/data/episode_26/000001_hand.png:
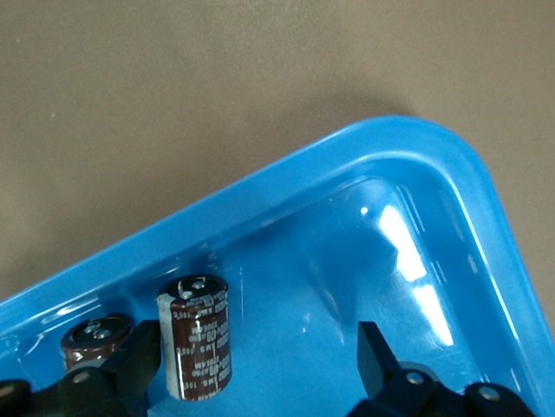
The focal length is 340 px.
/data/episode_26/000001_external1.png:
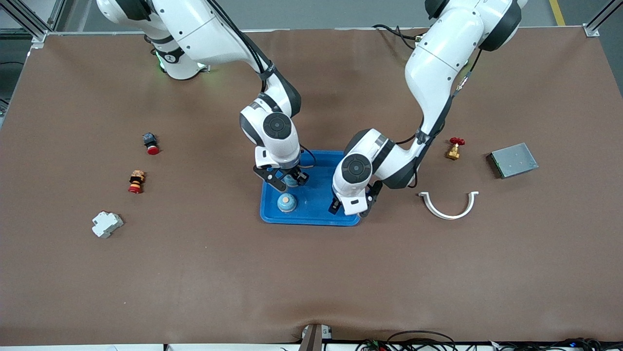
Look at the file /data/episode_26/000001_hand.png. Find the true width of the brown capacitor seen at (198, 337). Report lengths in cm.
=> Roughly 2.8 cm
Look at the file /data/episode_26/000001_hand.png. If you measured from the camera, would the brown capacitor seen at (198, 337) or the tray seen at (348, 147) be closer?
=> The tray
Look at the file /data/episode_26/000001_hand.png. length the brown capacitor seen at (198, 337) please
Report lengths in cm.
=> Roughly 5.2 cm
